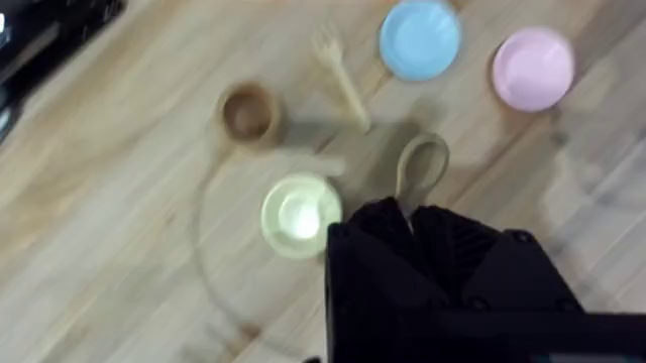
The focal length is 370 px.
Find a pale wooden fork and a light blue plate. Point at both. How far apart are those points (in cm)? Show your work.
Pale wooden fork: pixel (328, 48), depth ≈ 37.2 cm
Light blue plate: pixel (420, 35), depth ≈ 37.1 cm
Difference in the image plane ≈ 9.3 cm
Depth difference = 37.2 − 37.1 = 0.1 cm
Total distance = √(difference in the image plane² + depth difference²) = √(9.3² + 0.1²) = 9.3 cm
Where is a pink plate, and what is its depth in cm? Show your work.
Position in the image: (535, 56)
Opposite edges: (533, 28), (533, 111)
Size in pixels = 111 − 28 = 83 px
Actual size ≈ 8.1 cm
Depth = focal length × actual size / size in pixels = 370 × 8.1 / 83 = 36.1 cm
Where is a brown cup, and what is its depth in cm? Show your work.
Position in the image: (249, 112)
Opposite edges: (249, 82), (249, 148)
Size in pixels = 148 − 82 = 66 px
Actual size ≈ 5.8 cm
Depth = focal length × actual size / size in pixels = 370 × 5.8 / 66 = 32.5 cm
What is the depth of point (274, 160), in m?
0.376
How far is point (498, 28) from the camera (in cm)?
37.6
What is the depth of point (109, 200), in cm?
37.5
